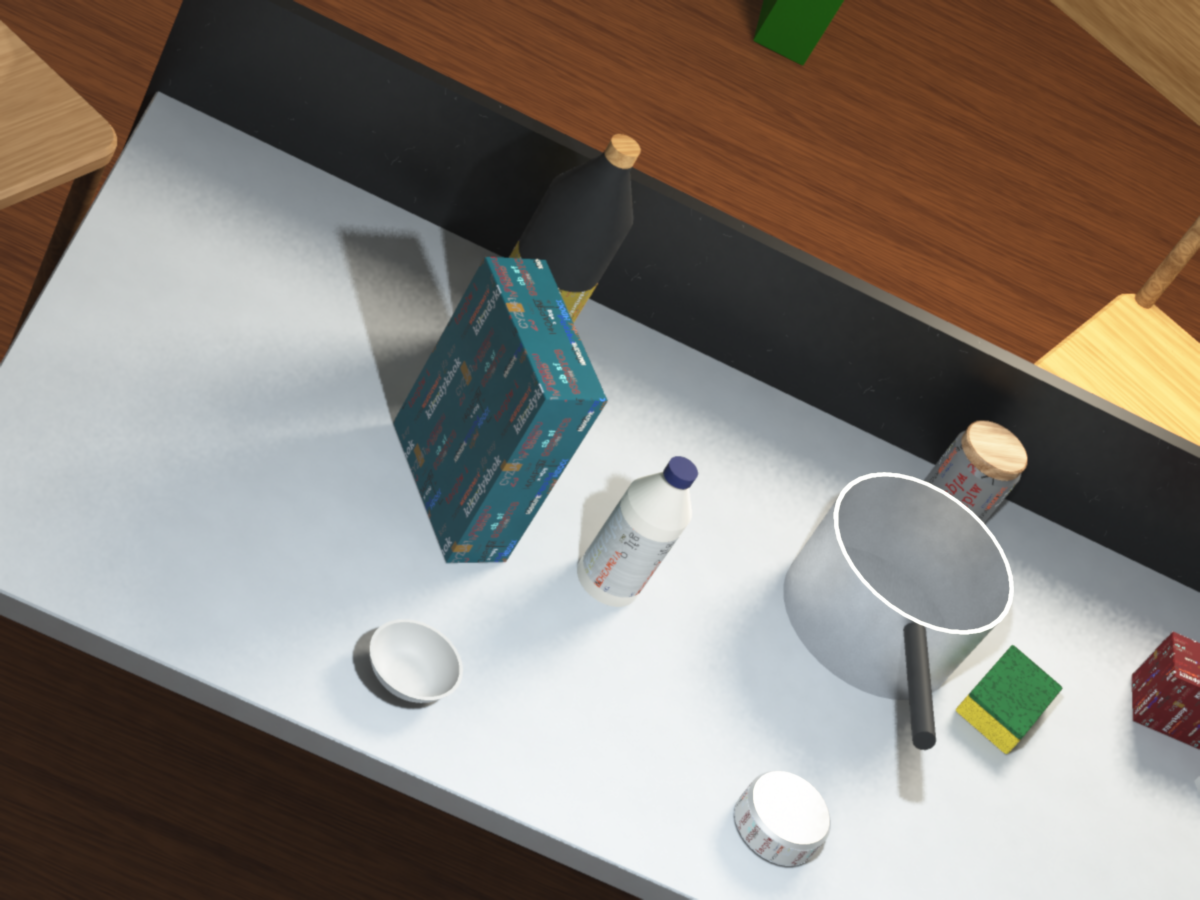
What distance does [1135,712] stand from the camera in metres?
2.64

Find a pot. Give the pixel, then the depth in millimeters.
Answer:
(910, 571), 2629 millimeters

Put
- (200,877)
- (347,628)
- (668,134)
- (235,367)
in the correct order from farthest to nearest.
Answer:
(668,134), (200,877), (235,367), (347,628)

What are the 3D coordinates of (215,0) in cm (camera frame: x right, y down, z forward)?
(-38.8, -45.4, 255.7)

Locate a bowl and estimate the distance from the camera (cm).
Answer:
[415, 661], 226.6 cm

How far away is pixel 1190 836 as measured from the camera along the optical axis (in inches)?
100.67

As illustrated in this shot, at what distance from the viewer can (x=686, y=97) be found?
4302 mm

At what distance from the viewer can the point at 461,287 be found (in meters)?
2.64

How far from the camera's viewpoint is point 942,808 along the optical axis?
2433 mm

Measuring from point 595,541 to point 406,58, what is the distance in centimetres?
55.0

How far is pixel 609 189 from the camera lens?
2393 mm

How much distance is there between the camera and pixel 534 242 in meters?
2.44

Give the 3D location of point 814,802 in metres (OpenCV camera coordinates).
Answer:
(0.196, 0.322, 2.316)

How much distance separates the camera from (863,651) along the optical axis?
8.071 feet

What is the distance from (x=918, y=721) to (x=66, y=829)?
1.04 meters

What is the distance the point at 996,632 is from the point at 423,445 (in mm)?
655

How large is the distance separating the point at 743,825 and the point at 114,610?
59.5 centimetres

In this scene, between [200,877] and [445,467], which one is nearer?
[445,467]

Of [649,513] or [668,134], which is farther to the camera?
[668,134]
